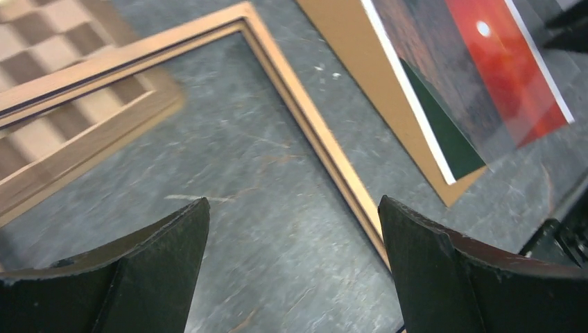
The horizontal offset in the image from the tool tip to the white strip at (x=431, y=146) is 18.6 centimeters right.
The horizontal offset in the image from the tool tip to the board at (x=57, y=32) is 23.0 centimeters left.
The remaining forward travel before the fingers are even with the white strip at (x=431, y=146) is 20.5 centimeters.
